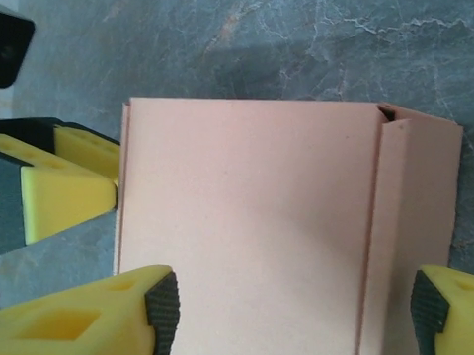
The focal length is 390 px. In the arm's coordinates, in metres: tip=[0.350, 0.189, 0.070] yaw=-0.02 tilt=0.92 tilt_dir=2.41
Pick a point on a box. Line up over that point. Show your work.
Box: pixel (294, 215)
Where the gripper would land: (334, 271)
Gap right in the picture ≈ -0.014 m
Gap up in the picture ≈ 0.015 m
Picture right, in the arm's axes = (cos(yaw), sin(yaw)) = (cos(-0.02), sin(-0.02)) = (1.000, -0.020)
Picture up, in the arm's axes = (-sin(yaw), cos(yaw)) = (0.020, 1.000)
Move = gap right × picture right + gap up × picture up = -0.014 × (1.000, -0.020) + 0.015 × (0.020, 1.000) = (-0.014, 0.015) m
Goal = tip + move = (0.350, 0.189) + (-0.014, 0.015) = (0.336, 0.204) m
Distance to move = √((-0.014)² + 0.015²) = 0.021 m
Lined up already (within 0.02 m)? 0.021 ≥ 0.02, so no
